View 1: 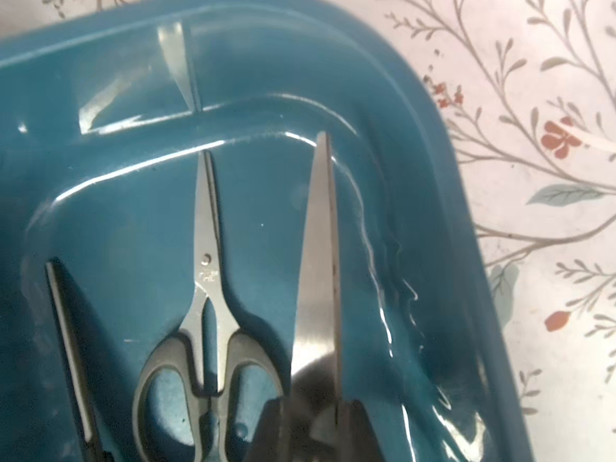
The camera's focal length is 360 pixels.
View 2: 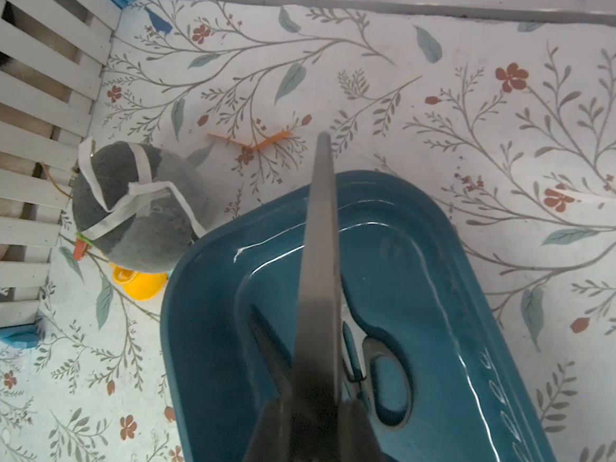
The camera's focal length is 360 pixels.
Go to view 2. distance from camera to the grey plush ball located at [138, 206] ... 22 cm
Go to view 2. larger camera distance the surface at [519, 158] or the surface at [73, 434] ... the surface at [73, 434]
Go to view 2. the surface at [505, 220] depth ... 22 cm
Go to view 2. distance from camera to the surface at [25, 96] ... 29 cm
